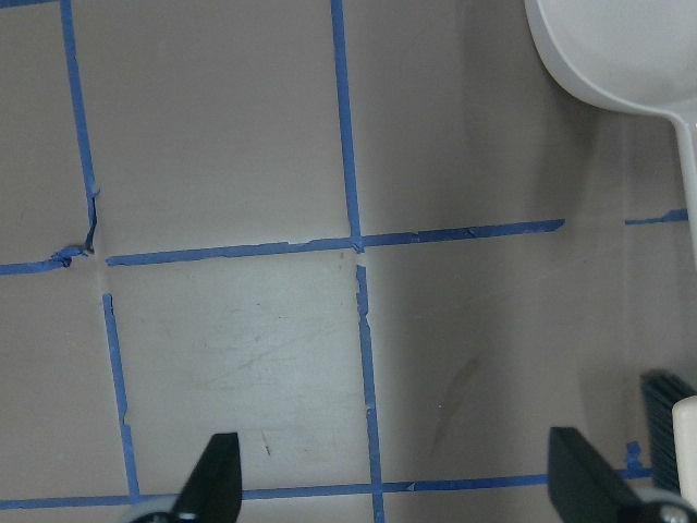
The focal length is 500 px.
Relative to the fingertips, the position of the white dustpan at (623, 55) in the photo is higher.
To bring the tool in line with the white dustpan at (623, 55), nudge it right.
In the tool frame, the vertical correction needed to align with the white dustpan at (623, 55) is 20.4 cm up.
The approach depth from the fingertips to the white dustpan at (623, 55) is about 28.5 cm.
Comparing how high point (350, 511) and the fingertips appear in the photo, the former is lower.
